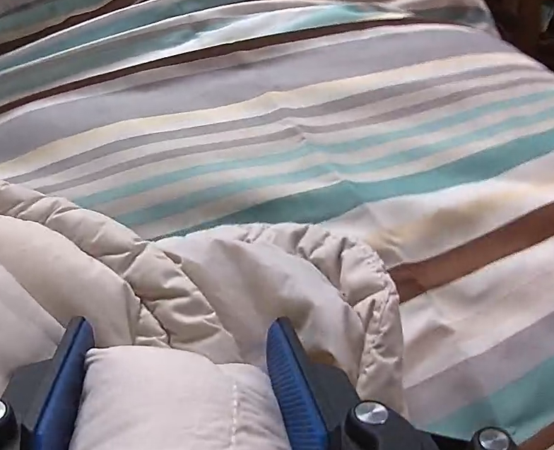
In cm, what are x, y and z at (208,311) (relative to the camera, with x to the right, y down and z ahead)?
(-2.1, 2.7, 13.2)

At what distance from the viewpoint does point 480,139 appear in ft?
0.774

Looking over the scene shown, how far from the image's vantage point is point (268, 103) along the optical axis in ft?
0.852

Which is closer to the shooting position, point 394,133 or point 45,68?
point 394,133

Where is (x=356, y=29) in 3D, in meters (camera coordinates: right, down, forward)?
(0.070, -0.154, 0.321)

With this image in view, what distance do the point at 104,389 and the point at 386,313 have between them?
0.269ft

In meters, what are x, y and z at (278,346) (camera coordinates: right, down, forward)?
(0.001, 0.031, 0.108)

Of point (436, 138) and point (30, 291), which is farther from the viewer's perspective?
point (436, 138)

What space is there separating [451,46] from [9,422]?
359 mm

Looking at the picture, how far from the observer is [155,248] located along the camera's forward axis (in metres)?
0.141

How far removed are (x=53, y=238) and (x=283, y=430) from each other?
94 mm

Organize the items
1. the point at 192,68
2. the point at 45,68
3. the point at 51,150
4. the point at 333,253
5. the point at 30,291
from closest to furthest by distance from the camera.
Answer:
the point at 30,291
the point at 333,253
the point at 51,150
the point at 192,68
the point at 45,68

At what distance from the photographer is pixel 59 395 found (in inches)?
3.03

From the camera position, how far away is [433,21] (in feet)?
1.126

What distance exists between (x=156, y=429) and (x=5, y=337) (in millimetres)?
52

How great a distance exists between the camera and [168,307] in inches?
5.14

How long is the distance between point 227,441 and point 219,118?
8.02 inches

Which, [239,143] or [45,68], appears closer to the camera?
[239,143]

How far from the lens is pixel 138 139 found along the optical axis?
0.770 ft

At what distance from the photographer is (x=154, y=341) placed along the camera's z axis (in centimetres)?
12.5

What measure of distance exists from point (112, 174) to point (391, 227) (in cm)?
14.6

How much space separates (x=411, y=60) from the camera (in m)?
0.292

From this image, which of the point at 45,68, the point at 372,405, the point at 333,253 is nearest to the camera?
the point at 372,405
